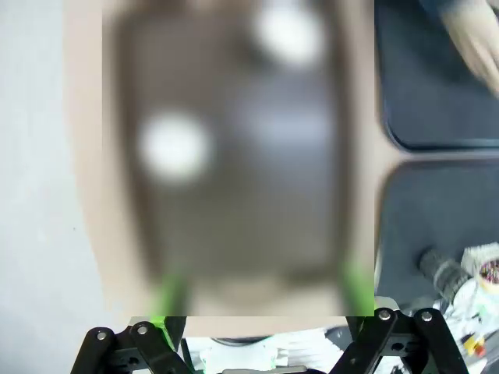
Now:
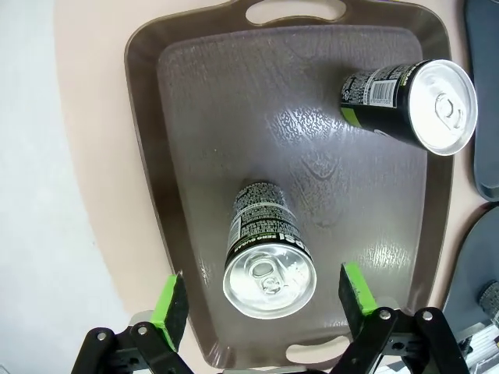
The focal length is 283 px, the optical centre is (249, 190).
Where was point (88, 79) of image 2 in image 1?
[85, 45]
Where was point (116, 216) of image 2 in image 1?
[90, 147]
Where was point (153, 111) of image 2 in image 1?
[125, 66]
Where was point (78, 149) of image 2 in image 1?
[70, 94]
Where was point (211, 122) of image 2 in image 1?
[164, 75]
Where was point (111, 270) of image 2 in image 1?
[80, 195]
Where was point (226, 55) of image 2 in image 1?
[178, 30]
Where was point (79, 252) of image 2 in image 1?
[57, 180]
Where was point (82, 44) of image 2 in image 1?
[84, 21]
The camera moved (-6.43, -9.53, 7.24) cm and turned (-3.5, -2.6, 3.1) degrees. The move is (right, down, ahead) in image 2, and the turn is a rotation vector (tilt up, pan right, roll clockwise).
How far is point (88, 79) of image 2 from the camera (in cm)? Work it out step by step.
Match in image 1: (85, 45)
Lens distortion: too large to triangulate
Depth by eye ≈ 22.2 cm
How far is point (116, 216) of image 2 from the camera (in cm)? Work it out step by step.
Match in image 1: (90, 147)
Lens distortion: too large to triangulate
Depth by eye ≈ 26.9 cm
